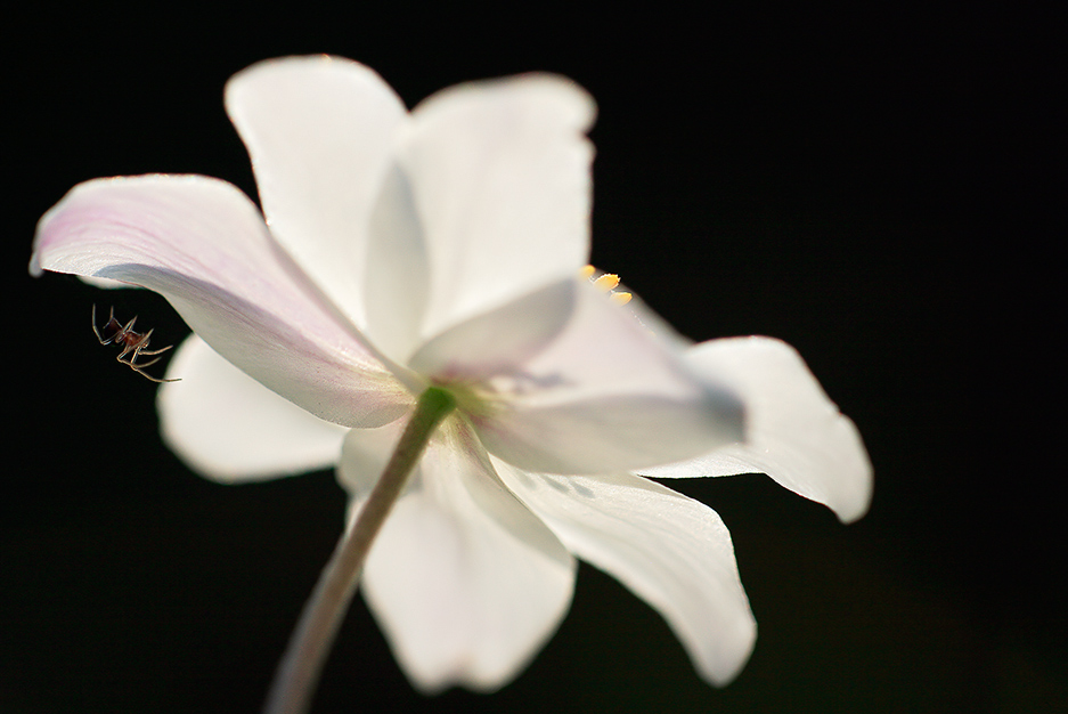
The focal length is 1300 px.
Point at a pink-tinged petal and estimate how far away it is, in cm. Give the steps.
Pixel: (222, 285)
Endpoints: (72, 189), (404, 408)
Size in pixels = √((404 - 72)² + (408 - 189)²) = 398 px
Actual size ≈ 1.9 cm
Depth = focal length · actual size / size in pixels = 1300 · 1.9 / 398 = 6.2 cm
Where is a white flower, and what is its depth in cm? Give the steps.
Pixel: (470, 325)
Endpoints: (88, 183), (755, 627)
Size in pixels = √((755 - 88)² + (627 - 183)²) = 801 px
Actual size ≈ 3.7 cm
Depth = focal length · actual size / size in pixels = 1300 · 3.7 / 801 = 6.0 cm
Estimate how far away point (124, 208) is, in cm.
6.0
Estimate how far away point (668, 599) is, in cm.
6.2
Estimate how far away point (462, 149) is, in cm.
5.6
